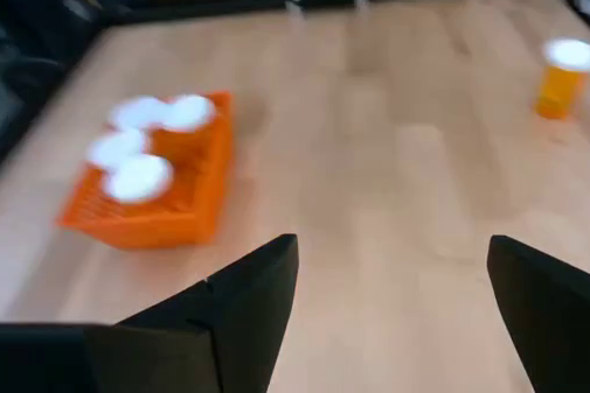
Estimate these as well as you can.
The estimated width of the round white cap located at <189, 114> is 4.2 centimetres.
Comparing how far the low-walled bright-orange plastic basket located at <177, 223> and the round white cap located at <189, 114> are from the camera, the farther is the round white cap.
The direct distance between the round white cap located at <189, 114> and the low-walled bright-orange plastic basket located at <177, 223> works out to 10.3 centimetres.
